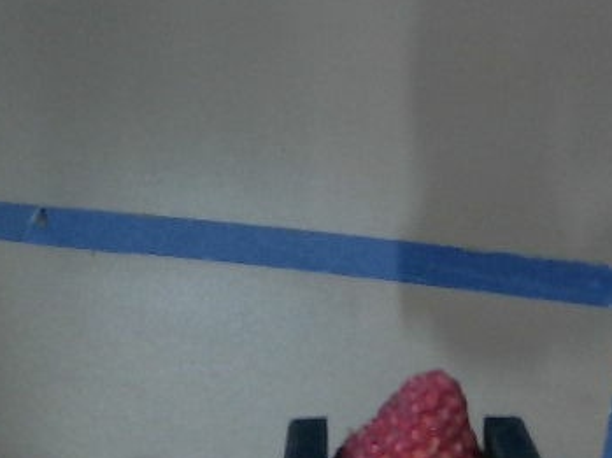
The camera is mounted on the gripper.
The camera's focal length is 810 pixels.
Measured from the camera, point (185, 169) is 180 millimetres away.
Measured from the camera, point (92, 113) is 179 millimetres away.
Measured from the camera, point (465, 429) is 148 millimetres away.
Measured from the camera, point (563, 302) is 173 millimetres away.
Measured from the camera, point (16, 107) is 182 millimetres away.
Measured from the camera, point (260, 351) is 192 millimetres away.
